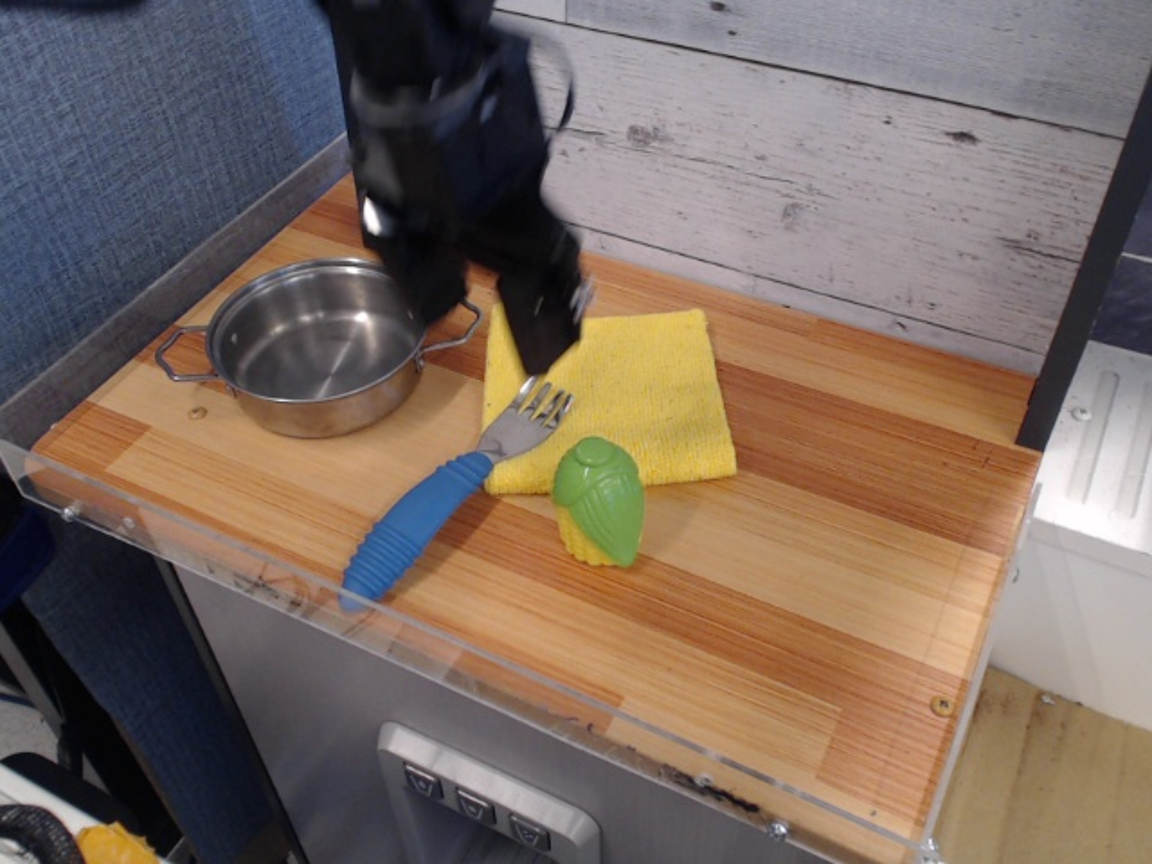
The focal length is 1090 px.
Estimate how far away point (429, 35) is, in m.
0.30
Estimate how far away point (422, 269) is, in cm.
40.4
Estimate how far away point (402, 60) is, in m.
0.31
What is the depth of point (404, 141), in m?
0.34
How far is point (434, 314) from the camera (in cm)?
41.9
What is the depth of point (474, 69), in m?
0.32
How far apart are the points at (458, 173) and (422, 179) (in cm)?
1.3
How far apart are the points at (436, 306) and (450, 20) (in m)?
0.13
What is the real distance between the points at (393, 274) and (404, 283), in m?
0.005
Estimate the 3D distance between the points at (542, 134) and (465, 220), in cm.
4.1
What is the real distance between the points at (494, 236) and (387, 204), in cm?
6.0
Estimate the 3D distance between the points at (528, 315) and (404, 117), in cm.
7.4
